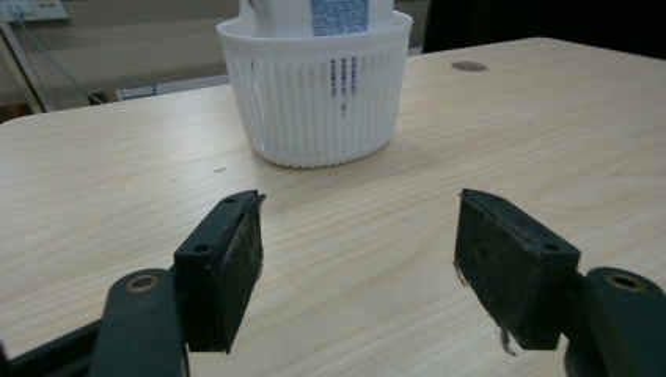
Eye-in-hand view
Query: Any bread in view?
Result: No
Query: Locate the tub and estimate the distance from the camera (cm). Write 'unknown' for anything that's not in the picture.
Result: <314, 98>, 22.1 centimeters
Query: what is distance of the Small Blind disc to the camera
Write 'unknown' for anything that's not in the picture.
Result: unknown
